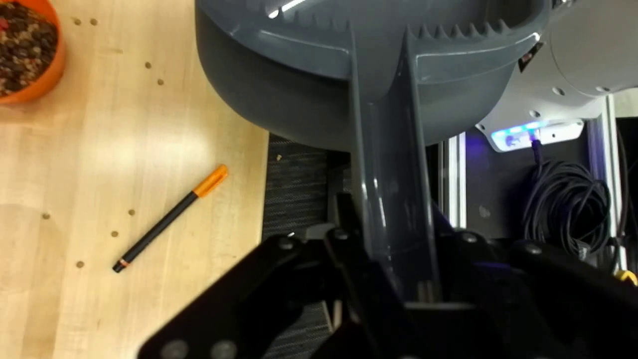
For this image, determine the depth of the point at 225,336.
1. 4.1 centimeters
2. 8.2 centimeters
2.

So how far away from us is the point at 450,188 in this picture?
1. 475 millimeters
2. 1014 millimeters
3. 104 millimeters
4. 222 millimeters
1.

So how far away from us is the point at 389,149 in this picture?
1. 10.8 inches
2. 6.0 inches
2.

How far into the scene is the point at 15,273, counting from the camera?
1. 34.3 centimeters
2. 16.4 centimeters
1.

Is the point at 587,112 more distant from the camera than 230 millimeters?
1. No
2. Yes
2.

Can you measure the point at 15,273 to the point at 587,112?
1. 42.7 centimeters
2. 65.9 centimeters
2.

